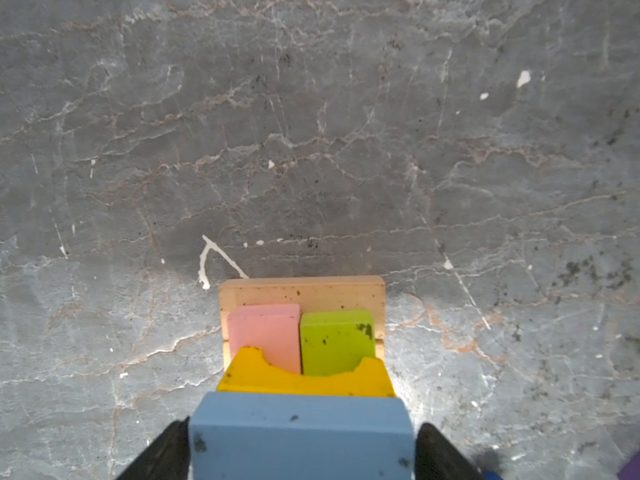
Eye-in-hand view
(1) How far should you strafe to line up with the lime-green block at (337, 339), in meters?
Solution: 0.015 right
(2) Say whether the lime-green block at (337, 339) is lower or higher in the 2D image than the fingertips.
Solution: higher
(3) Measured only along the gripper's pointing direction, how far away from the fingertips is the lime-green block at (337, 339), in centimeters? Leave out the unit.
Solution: 3.2
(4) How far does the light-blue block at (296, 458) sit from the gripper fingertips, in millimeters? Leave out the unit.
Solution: 14
